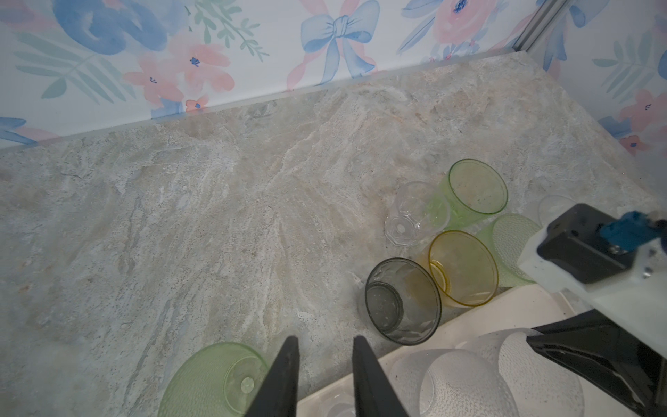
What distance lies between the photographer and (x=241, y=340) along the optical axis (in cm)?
26.4

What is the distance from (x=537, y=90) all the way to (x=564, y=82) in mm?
126

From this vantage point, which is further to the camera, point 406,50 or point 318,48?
point 406,50

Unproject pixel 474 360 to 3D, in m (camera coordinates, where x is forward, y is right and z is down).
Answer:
(0.184, 0.114, 0.108)

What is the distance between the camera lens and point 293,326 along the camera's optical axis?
0.900 feet

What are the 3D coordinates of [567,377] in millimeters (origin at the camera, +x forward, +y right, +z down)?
(203, 207, 133)

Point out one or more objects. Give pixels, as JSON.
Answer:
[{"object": "tiny clear glass", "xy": [415, 214]}]

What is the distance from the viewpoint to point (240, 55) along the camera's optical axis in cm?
37.5

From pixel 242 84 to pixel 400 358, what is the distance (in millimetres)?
456

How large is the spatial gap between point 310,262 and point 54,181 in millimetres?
364

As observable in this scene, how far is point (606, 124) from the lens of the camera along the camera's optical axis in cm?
51.0

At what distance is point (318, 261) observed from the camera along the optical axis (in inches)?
12.17

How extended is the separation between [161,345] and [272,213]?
0.607 feet

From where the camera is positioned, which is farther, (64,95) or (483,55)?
(483,55)

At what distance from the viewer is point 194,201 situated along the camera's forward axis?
1.073 ft

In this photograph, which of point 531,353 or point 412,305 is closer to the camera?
point 531,353

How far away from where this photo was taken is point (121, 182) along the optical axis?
32.8cm

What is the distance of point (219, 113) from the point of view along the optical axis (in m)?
0.40
